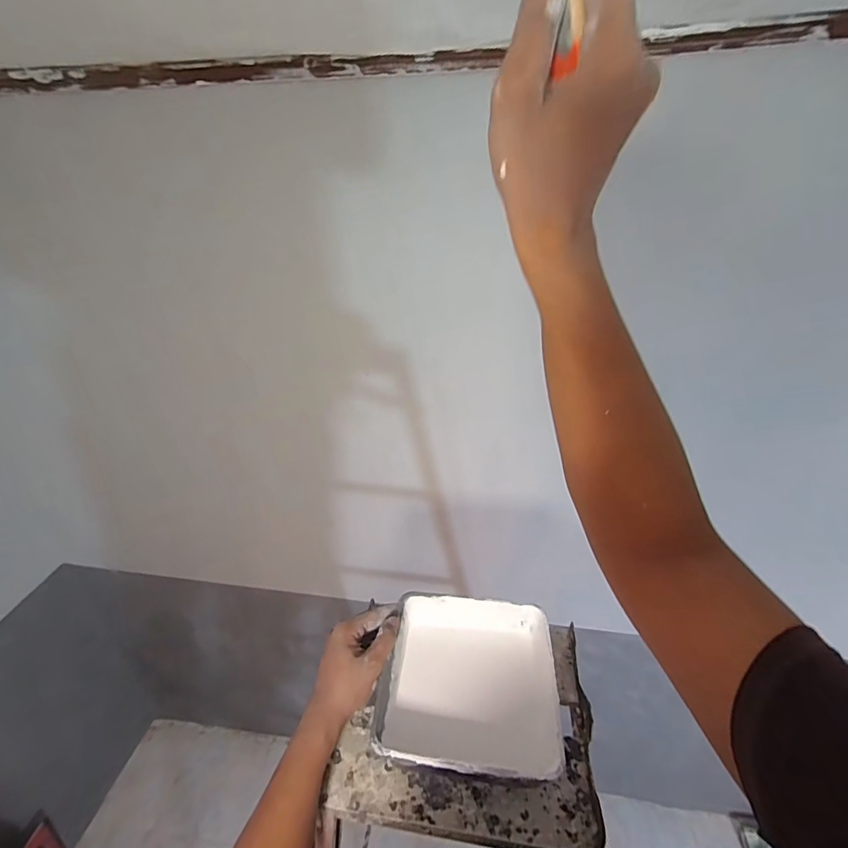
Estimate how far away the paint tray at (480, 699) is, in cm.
53.0
